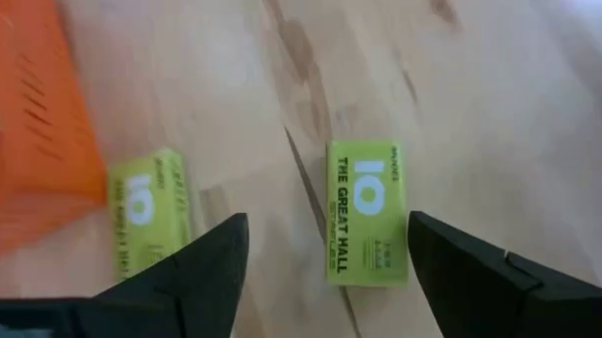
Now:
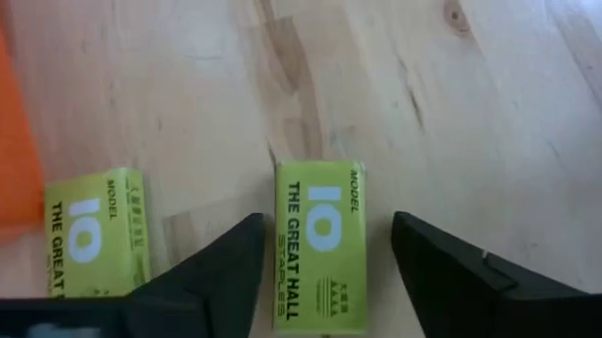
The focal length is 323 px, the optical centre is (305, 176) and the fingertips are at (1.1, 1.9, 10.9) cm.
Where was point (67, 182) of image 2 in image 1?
[124, 164]
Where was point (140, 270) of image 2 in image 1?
[184, 231]
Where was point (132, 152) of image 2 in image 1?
[171, 138]
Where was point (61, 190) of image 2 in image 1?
[119, 170]
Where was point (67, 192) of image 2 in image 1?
[124, 171]
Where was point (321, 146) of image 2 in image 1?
[329, 122]
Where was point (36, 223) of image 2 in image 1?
[101, 199]
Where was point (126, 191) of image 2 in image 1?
[171, 168]
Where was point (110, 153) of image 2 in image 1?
[155, 138]
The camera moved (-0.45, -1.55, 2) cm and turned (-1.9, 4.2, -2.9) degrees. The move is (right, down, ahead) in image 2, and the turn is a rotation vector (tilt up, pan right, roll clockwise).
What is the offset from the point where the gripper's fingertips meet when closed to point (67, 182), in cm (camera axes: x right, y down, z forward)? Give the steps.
Match in image 1: (124, 164)
Lens distortion: small
Corrected for the turn = (124, 164) rotated by (1.9, -4.2, 2.9) degrees = (92, 142)
Disparity in y = 142 − 182 = -40 px
Pixels from centre = 142 − 176 = -34 px
Depth = (focal length × move down − pixels from centre × move ahead) / disparity = (323 × (-1.55) − (-34) × 2) / (-40) = (-500.65 − (-68)) / (-40) = -432.65 / (-40) = 10.8 cm
Right of the camera = (x − centre x) × depth / focal length = (67 − 305) × 10.8 / 323 = -8.0 cm
Down from the camera = (y − centre y) × depth / focal length = (182 − 176) × 10.8 / 323 = 0.2 cm
Offset = (right, down, depth) − fingertips = (-8.0, 0.2, 10.8) − (1.1, 1.9, 10.9) = (-9.1, -1.7, -0.1) cm
Is that point where the fingertips would close? no
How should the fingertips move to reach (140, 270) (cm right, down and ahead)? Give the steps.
Match in image 1: (184, 231)
Lens distortion: small
Corrected for the turn = (184, 231) rotated by (1.9, -4.2, 2.9) degrees = (154, 215)
Disparity in y = 215 − 270 = -55 px
Pixels from centre = 215 − 176 = 39 px
Depth = (focal length × move down − pixels from centre × move ahead) / disparity = (323 × (-1.55) − 39 × 2) / (-55) = (-500.65 − 78) / (-55) = -578.65 / (-55) = 10.5 cm
Right of the camera = (x − centre x) × depth / focal length = (140 − 305) × 10.5 / 323 = -5.4 cm
Down from the camera = (y − centre y) × depth / focal length = (270 − 176) × 10.5 / 323 = 3.1 cm
Offset = (right, down, depth) − fingertips = (-5.4, 3.1, 10.5) − (1.1, 1.9, 10.9) = (-6.5, 1.2, -0.4) cm
Is that point where the fingertips would close? no
